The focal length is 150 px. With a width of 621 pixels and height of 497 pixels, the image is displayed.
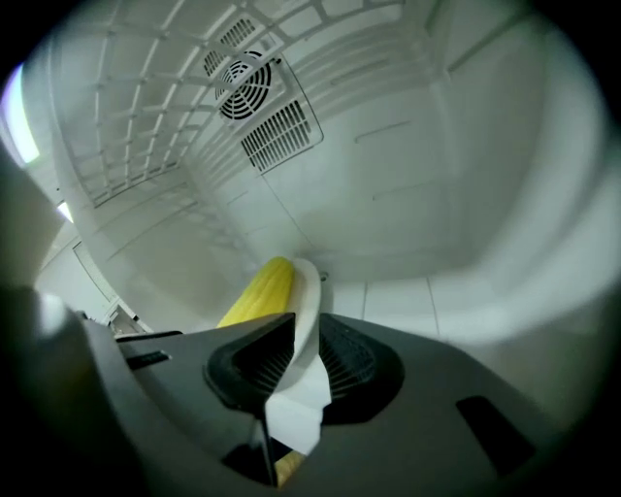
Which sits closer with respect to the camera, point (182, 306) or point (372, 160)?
point (372, 160)

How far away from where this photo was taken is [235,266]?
269 millimetres

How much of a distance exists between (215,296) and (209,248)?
0.085m

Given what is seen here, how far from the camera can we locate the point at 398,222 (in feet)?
0.466

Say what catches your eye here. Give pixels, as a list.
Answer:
- yellow corn cob [259,295]
- round fan vent [246,87]
- round plate [307,282]

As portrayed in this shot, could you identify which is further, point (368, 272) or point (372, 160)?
point (368, 272)

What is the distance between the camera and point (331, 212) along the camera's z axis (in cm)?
17.0

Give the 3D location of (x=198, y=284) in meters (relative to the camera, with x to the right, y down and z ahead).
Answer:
(-0.184, 0.064, 0.203)

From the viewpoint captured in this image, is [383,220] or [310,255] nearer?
[383,220]

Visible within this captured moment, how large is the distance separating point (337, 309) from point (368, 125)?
0.593 feet

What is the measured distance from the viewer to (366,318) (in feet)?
0.398

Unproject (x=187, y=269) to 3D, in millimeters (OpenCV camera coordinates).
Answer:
(-195, 37, 192)

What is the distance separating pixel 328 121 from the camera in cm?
11.5

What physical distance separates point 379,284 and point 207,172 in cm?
29.7

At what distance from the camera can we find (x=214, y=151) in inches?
6.71

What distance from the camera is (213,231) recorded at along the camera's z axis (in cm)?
24.0

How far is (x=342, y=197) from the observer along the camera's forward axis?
6.10 inches
